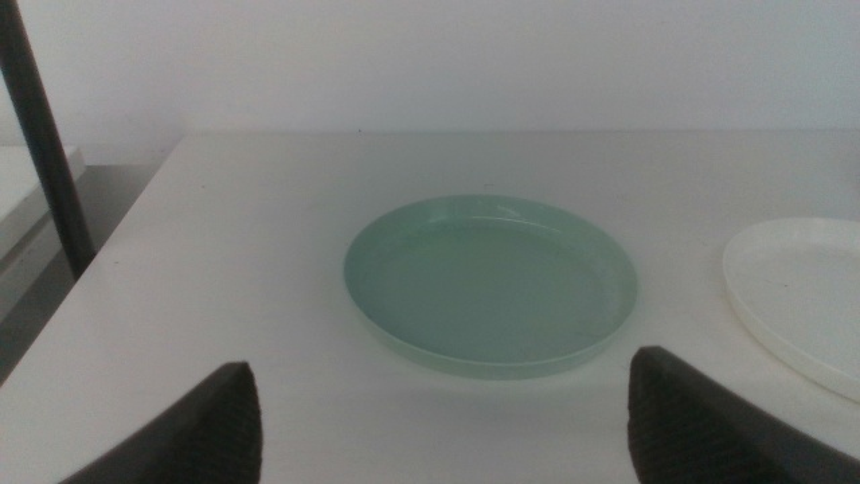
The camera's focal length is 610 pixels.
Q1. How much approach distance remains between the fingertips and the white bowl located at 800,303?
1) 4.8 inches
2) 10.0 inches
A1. 2) 10.0 inches

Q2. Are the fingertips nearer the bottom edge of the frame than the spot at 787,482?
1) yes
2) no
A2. 2) no

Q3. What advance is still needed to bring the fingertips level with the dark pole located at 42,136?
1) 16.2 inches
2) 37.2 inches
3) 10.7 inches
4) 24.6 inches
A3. 3) 10.7 inches

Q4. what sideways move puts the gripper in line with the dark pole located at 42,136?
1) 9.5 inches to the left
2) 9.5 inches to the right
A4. 1) 9.5 inches to the left

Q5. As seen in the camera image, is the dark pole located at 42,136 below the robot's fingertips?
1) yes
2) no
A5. 2) no

